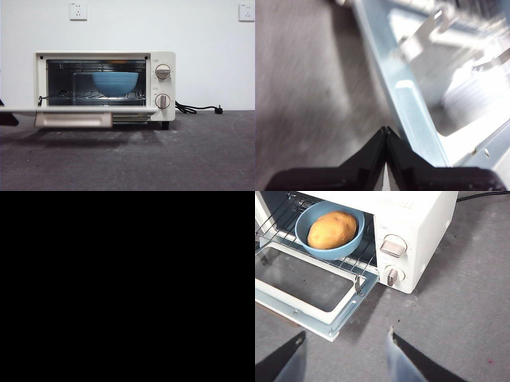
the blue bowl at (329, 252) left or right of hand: Left.
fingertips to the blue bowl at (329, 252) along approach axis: 301 millimetres.
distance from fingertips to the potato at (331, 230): 336 millimetres.
